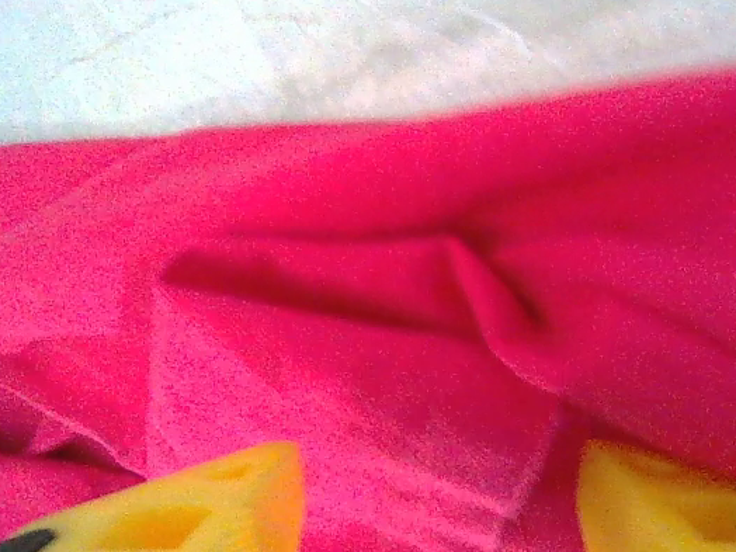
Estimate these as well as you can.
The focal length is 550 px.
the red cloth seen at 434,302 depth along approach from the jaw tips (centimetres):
3
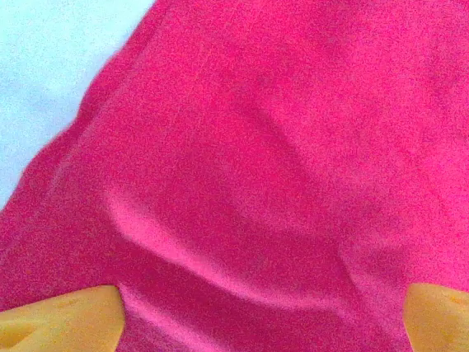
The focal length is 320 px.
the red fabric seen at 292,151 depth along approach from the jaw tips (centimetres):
3
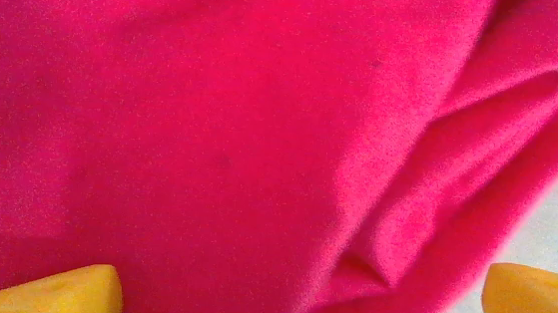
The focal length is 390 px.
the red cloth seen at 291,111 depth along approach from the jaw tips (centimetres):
4
